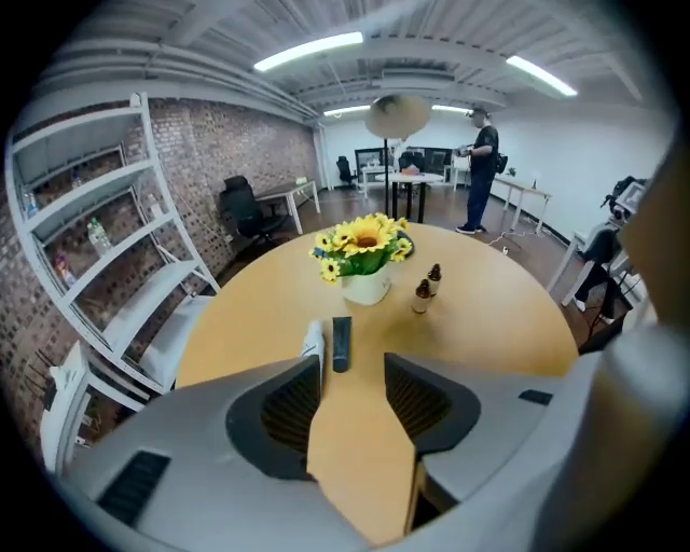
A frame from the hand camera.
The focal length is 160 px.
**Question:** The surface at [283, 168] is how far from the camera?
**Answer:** Its depth is about 10.4 feet.

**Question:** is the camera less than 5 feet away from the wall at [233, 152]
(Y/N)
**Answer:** N

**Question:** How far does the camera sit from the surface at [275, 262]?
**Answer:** Close to 1.8 feet.

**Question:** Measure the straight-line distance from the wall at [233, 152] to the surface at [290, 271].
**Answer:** Just about 9.0 feet.

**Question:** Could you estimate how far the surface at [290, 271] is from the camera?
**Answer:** 1.6 feet or so.

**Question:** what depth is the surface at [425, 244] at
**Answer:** 1.8 feet from the camera.

